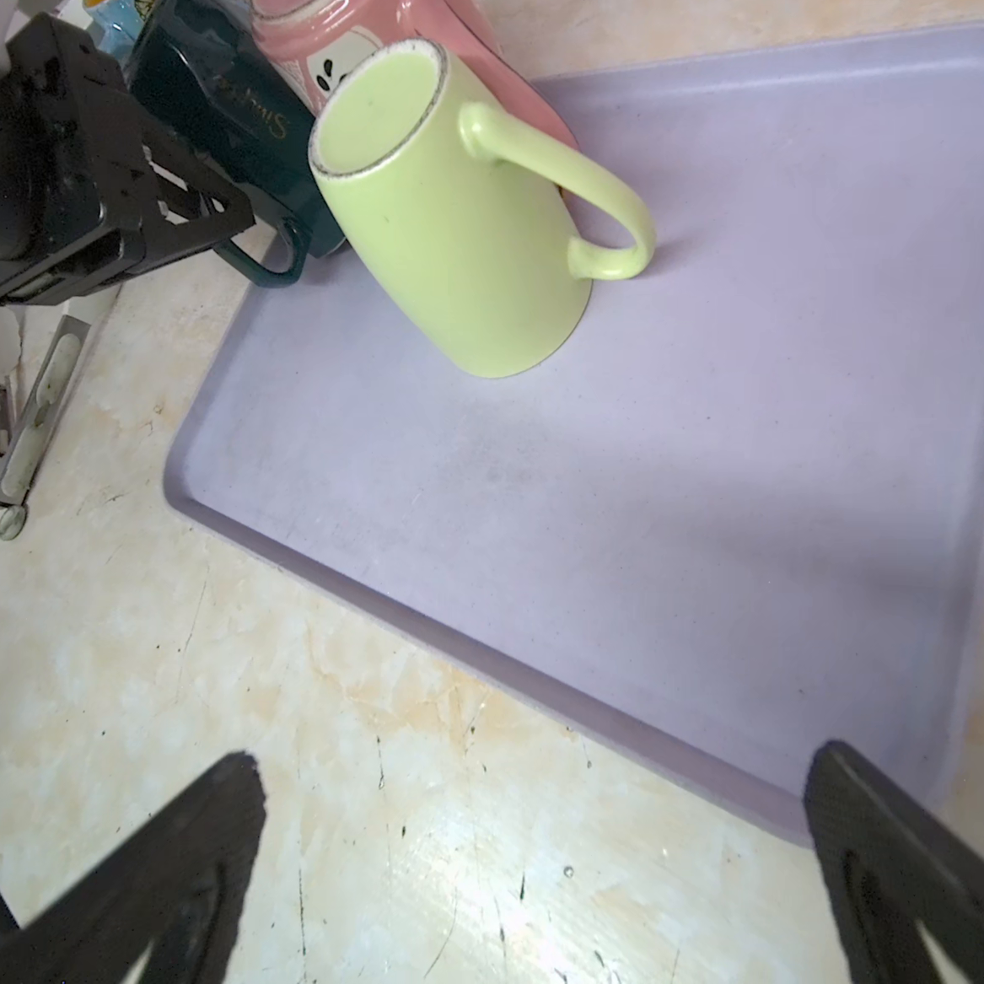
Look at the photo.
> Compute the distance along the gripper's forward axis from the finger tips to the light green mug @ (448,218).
0.149 metres
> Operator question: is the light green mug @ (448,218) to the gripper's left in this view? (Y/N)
Y
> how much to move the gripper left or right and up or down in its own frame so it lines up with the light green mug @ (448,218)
0.032 metres to the left, 0.069 metres up
